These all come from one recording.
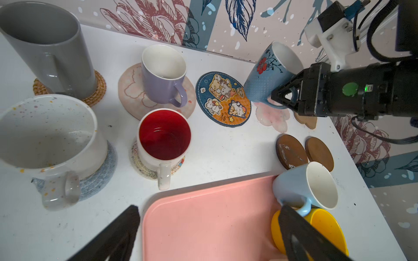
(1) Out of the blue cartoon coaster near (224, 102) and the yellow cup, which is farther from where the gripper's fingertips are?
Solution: blue cartoon coaster
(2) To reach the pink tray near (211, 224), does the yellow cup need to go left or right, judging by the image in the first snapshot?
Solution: left
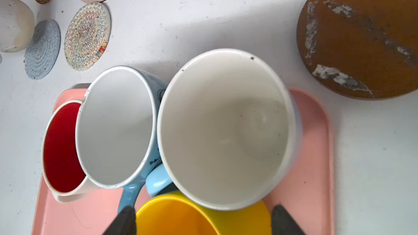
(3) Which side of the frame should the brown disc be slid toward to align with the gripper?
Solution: left
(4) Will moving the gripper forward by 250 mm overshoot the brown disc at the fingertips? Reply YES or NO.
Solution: YES
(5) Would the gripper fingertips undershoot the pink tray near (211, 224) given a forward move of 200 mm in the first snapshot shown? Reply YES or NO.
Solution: NO
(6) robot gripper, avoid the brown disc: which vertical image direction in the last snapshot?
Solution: down
